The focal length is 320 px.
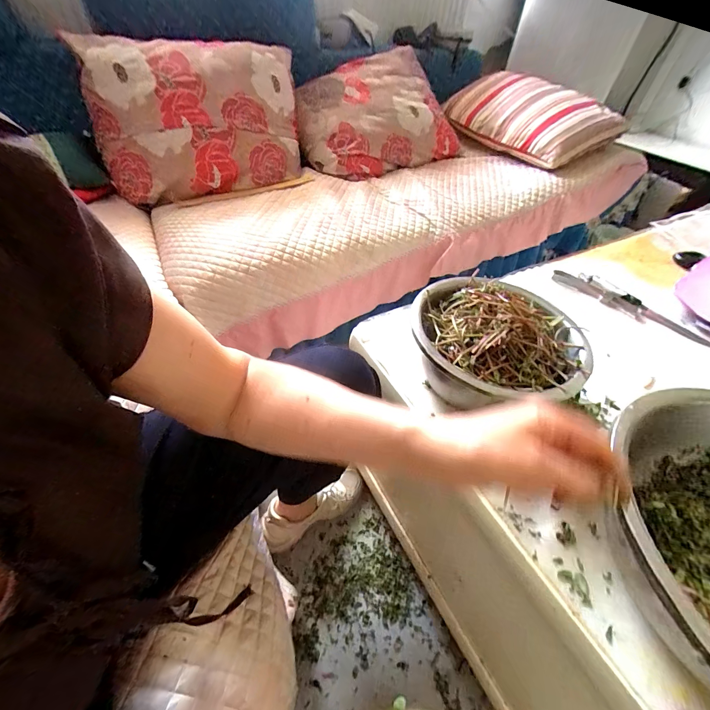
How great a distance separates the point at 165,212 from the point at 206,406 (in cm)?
86.8

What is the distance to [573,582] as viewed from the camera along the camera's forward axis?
13.16 inches

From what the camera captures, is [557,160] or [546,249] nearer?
[557,160]

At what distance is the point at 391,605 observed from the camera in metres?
0.664

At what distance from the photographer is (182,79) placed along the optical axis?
3.138ft

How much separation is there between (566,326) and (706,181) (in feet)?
5.196

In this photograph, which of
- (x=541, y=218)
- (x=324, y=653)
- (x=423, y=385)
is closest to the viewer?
(x=423, y=385)

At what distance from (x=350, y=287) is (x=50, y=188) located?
79.0 centimetres

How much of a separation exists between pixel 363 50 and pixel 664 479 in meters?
1.954

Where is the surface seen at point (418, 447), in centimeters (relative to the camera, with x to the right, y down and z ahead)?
(4.8, 7.0, 24.6)

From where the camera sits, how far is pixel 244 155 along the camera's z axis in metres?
1.054

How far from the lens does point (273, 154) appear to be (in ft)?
3.577

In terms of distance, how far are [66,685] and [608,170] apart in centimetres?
177.6

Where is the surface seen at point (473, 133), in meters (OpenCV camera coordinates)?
(0.522, -0.978, 1.455)

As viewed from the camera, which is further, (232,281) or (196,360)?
(232,281)

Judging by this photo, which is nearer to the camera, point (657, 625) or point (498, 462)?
point (498, 462)

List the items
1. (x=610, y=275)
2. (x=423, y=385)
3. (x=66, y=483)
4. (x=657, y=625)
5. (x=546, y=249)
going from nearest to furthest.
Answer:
(x=66, y=483)
(x=657, y=625)
(x=423, y=385)
(x=610, y=275)
(x=546, y=249)

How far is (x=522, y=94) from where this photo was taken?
1328 millimetres

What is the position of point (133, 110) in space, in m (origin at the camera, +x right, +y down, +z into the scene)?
(-0.620, -0.684, 0.911)

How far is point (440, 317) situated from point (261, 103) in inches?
41.45

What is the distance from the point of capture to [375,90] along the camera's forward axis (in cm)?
120.6

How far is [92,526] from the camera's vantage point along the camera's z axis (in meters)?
0.208

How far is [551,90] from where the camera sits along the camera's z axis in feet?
4.071
